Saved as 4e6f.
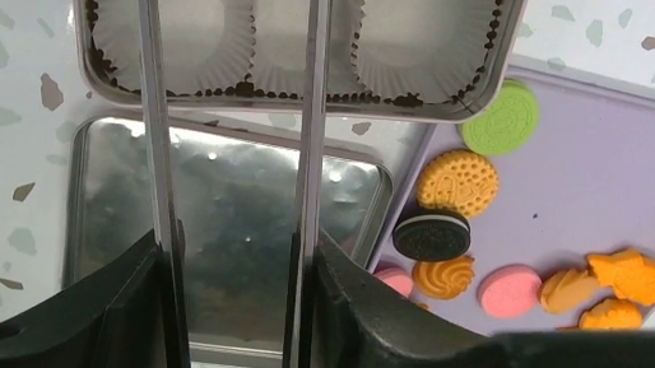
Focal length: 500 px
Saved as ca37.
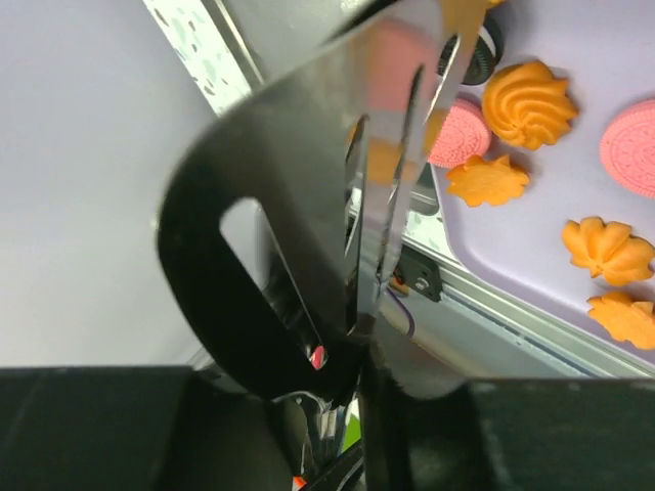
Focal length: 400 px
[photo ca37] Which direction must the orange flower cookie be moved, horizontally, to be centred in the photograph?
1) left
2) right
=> 1) left
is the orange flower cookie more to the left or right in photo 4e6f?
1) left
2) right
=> 2) right
